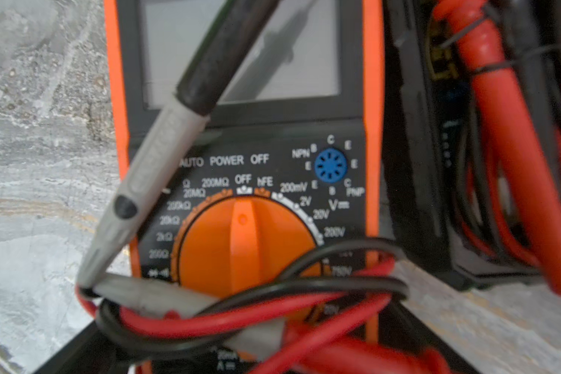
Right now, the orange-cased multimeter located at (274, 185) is 51 mm from the gripper tips.
